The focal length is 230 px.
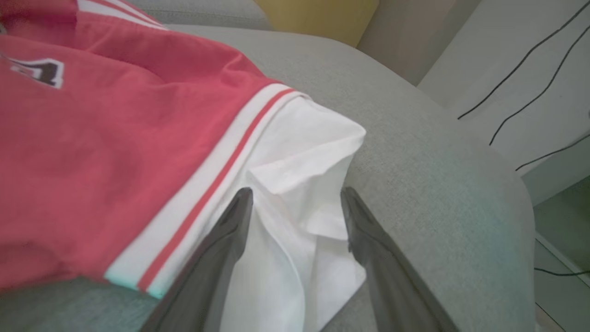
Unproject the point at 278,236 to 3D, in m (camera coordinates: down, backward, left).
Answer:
(0.028, -0.105, 0.008)

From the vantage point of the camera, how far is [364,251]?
80 millimetres

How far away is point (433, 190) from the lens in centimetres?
21.5

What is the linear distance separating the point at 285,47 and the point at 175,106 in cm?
26.3

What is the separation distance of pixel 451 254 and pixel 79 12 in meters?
0.297

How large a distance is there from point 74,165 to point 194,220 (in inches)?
2.12

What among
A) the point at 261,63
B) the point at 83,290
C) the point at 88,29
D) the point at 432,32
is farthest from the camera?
the point at 432,32

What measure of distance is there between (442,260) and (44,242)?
8.74 inches

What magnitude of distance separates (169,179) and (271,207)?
5.1 cm

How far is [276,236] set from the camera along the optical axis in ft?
0.342

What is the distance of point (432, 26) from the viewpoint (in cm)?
58.8

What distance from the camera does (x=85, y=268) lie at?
7.5 cm

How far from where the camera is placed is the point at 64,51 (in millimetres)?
109

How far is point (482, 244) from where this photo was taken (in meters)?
0.193

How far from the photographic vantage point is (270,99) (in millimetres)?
142

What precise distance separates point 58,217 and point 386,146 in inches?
9.68

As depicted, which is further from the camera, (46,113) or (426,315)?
(46,113)

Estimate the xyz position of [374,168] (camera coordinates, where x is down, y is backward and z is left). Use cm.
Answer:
(-0.7, -20.2, -7.0)

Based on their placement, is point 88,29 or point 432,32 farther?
point 432,32

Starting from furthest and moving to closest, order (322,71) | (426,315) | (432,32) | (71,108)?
(432,32)
(322,71)
(71,108)
(426,315)

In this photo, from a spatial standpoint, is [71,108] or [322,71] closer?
[71,108]

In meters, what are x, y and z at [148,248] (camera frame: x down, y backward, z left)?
(0.028, -0.087, 0.058)

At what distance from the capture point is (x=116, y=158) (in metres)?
0.101
